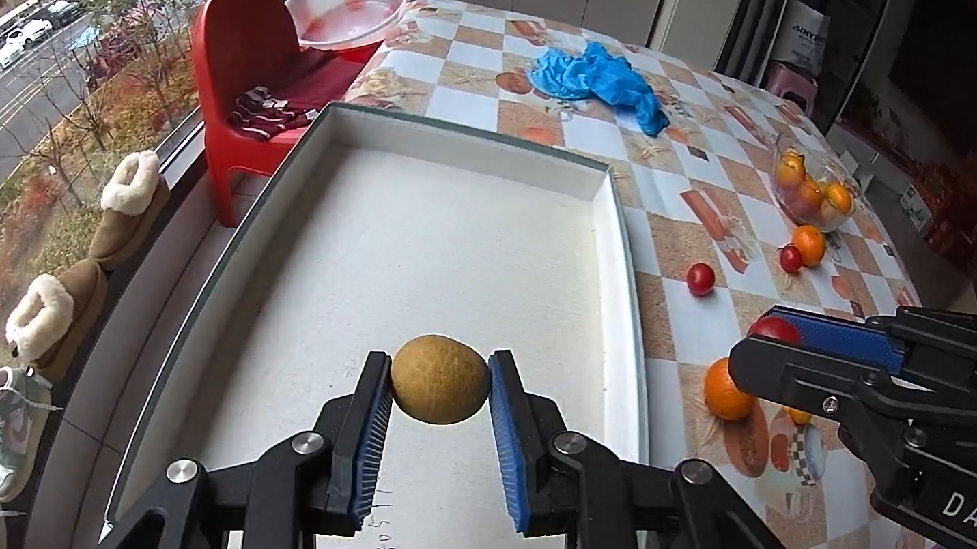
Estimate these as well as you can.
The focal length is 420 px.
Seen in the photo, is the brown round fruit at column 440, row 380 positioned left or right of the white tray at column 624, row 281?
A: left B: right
A

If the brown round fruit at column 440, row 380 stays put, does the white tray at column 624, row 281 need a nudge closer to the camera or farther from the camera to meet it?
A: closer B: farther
A

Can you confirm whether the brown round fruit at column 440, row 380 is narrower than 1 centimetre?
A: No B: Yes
A

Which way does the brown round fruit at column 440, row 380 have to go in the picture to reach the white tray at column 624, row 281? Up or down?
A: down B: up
B

